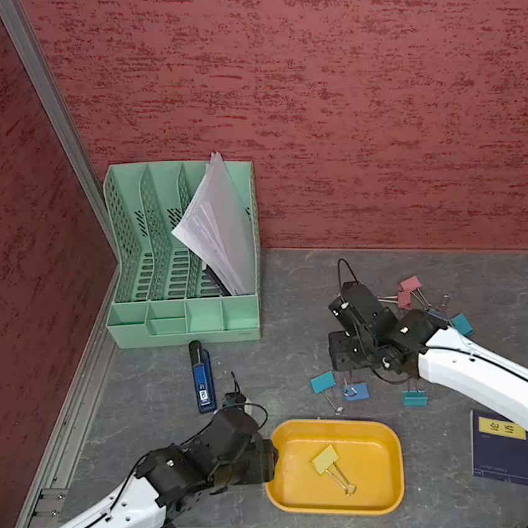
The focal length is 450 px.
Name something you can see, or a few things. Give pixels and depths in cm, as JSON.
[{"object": "white paper stack", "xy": [215, 229], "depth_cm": 95.1}, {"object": "blue black stapler", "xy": [202, 367], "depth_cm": 95.0}, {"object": "green file organizer", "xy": [163, 294], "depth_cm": 112.0}]
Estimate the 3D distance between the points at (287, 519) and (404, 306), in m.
0.547
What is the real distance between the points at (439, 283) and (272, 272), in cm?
44.3
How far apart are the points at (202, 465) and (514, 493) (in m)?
0.591
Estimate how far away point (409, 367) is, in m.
0.586
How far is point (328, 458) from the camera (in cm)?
86.4
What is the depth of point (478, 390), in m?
0.527
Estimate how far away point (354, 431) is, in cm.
88.4
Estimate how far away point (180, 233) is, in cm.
90.3
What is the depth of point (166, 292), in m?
1.127
